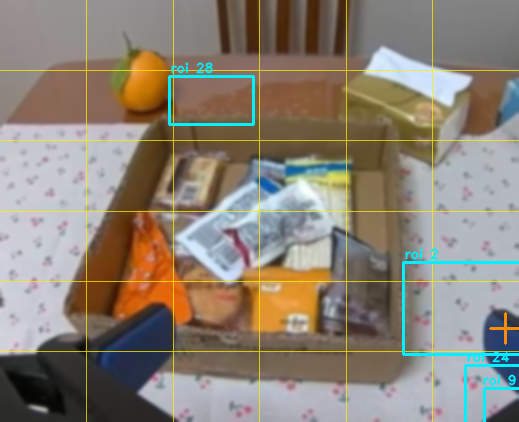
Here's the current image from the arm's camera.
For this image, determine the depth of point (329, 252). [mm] 416
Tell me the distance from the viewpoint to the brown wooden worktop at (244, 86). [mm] 657
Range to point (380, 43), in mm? 1325
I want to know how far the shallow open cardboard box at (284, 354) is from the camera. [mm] 327
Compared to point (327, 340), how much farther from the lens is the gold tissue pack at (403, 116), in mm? 197
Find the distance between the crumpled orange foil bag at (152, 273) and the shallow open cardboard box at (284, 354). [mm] 134
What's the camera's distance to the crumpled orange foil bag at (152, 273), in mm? 394
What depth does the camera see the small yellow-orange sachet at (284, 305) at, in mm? 366
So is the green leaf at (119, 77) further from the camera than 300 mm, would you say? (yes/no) yes
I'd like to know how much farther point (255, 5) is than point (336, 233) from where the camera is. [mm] 815
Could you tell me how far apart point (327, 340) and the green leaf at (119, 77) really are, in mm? 443
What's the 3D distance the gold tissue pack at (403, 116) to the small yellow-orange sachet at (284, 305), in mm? 263
